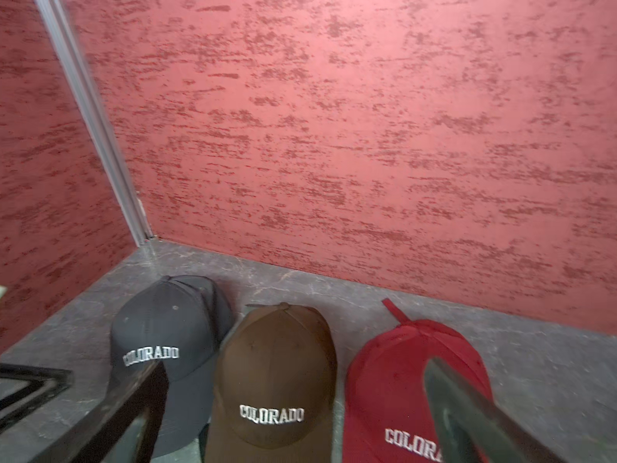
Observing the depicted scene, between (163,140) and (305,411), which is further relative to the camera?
(163,140)

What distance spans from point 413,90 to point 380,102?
0.045 meters

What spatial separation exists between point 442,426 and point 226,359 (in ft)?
0.985

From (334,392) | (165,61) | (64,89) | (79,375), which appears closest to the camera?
(334,392)

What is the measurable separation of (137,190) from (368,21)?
0.656 metres

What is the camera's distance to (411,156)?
421 mm

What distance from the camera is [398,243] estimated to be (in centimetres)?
51.0

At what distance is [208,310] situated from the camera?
42.0cm

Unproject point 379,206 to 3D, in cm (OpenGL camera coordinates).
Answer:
(12.7, 4.2, -48.3)

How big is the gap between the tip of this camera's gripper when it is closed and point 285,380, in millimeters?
248

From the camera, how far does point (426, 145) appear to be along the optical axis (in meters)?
0.406

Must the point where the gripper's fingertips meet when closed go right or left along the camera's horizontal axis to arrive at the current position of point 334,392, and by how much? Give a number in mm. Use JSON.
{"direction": "right", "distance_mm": 35}

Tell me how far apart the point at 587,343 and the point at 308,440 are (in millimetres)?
491

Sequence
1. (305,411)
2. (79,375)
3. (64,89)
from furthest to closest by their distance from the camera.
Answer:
(64,89), (79,375), (305,411)

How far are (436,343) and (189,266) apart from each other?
540 mm

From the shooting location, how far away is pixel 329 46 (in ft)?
1.235

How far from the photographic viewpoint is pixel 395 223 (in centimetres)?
48.8

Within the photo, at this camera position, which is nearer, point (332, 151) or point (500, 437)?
point (500, 437)

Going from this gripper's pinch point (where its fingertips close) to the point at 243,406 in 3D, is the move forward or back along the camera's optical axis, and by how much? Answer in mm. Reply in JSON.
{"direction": "forward", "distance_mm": 215}

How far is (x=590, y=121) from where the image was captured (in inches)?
13.41

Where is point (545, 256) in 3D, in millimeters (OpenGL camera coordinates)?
(377, -37, -441)

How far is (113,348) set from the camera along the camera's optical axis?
0.375m

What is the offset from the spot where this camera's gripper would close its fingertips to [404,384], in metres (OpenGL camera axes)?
(0.110, -0.115, -0.215)

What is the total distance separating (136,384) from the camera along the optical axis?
0.072 metres

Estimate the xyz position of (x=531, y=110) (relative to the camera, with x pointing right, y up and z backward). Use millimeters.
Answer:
(287, 145, -350)

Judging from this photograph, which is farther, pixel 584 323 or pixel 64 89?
pixel 64 89

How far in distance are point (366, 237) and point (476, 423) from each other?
1.501 ft
